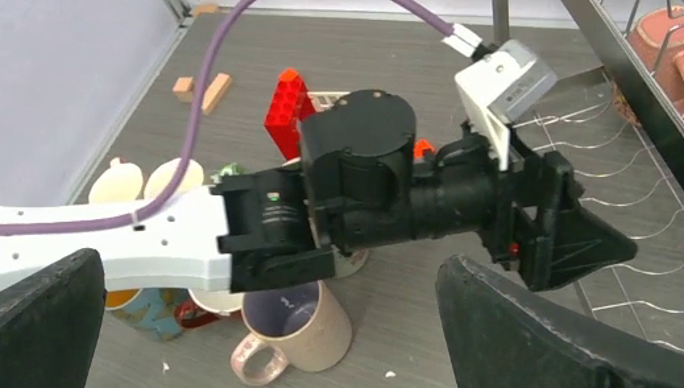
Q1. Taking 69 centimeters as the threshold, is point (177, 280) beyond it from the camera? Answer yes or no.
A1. no

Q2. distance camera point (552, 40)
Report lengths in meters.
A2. I'd say 0.791 meters.

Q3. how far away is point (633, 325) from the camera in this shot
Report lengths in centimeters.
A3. Estimated at 57.5 centimeters.

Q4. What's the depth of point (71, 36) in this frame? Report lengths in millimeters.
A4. Estimated at 929 millimeters.

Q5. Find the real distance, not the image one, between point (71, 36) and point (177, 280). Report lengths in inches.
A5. Just about 28.5 inches.

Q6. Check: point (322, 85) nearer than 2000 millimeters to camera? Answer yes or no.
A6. yes

